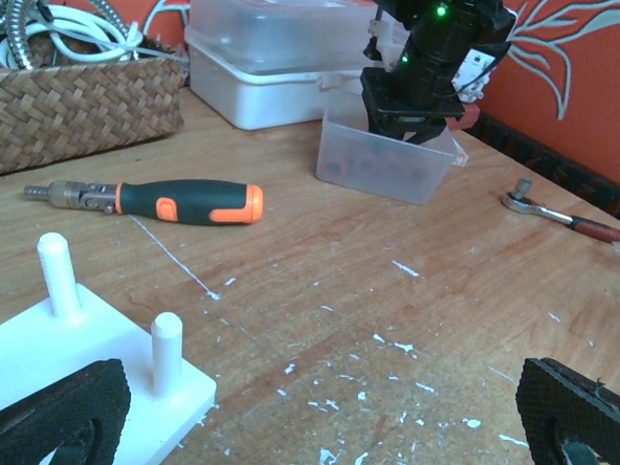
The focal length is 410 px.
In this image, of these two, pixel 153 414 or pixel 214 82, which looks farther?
pixel 214 82

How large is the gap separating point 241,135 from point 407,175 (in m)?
0.21

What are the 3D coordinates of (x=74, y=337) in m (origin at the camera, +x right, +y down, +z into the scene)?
(-0.135, 0.060, 0.235)

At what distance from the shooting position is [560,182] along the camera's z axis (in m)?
0.65

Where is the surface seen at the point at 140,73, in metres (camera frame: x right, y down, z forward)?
(-0.158, -0.148, 0.383)

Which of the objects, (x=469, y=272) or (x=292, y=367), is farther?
(x=469, y=272)

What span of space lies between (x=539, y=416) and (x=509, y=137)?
0.70 meters

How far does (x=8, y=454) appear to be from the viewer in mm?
62

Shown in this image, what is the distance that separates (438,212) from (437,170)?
6.8cm

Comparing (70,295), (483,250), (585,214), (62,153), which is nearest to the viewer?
(70,295)

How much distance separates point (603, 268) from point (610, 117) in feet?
0.98

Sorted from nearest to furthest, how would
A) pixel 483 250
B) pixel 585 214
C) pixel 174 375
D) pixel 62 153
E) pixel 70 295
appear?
1. pixel 174 375
2. pixel 70 295
3. pixel 62 153
4. pixel 483 250
5. pixel 585 214

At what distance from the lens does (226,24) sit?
1.525 ft

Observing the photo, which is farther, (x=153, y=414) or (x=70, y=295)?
(x=70, y=295)

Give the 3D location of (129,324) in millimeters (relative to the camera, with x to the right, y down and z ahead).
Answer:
(-110, 56, 248)

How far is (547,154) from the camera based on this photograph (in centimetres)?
65.4

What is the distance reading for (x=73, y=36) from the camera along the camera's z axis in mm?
382

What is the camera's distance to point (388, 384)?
0.892 ft

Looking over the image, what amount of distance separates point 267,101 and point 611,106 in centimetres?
51.8

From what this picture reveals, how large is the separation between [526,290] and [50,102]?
455 millimetres

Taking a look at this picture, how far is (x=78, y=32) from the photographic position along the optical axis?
393 millimetres

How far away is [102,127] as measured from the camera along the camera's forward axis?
1.251ft

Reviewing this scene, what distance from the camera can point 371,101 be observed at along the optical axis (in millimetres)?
414
